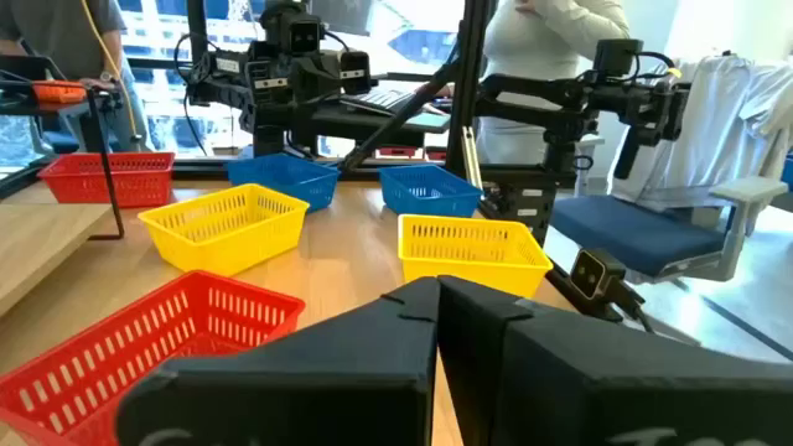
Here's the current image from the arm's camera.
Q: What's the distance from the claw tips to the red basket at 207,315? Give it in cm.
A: 29.3 cm
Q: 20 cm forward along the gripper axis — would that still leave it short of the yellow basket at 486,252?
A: yes
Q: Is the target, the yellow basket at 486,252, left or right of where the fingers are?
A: right
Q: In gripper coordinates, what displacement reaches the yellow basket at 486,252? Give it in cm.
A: right 9.7 cm, down 14.7 cm and forward 36.8 cm
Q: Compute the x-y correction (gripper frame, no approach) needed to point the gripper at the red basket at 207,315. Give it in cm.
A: left 17.4 cm and down 13.1 cm
